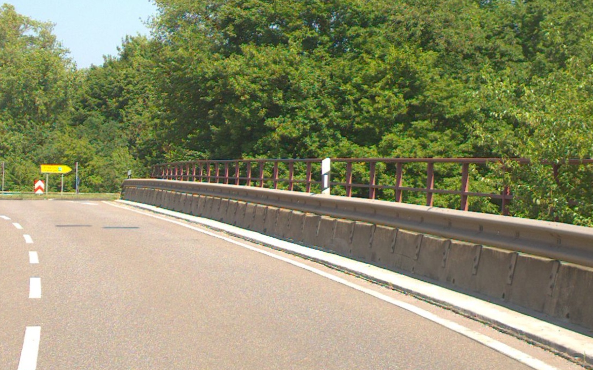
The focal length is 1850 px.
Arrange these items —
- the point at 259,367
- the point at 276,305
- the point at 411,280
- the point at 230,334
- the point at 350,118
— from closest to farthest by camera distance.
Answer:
the point at 259,367, the point at 230,334, the point at 276,305, the point at 411,280, the point at 350,118

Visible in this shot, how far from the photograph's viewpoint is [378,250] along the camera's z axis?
23.5 metres

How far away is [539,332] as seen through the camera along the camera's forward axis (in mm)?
14351

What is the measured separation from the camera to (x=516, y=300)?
16.7m

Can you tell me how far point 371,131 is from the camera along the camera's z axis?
66.2 meters

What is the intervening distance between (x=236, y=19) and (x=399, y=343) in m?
55.9

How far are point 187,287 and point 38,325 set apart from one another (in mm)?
4412

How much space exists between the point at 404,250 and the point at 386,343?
8.10 m

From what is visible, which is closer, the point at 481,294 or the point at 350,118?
the point at 481,294

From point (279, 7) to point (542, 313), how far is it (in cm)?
4839

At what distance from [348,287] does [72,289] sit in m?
2.90

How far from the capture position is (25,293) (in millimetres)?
18336

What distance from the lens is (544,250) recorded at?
15826 mm

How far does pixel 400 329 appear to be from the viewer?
14.8 metres

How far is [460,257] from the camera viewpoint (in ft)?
63.1

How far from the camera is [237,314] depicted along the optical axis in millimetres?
16290

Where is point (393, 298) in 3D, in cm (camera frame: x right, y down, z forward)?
(96, 111, 1819)

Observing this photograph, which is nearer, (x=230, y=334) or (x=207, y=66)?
(x=230, y=334)

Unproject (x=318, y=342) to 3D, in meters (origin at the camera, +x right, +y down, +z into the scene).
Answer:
(0.16, 1.18, 14.00)

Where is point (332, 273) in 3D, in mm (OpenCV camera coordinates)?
(408, 1022, 21431)

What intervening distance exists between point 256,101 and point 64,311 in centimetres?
4462

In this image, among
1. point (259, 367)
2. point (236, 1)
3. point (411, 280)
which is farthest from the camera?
point (236, 1)

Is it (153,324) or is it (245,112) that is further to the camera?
(245,112)
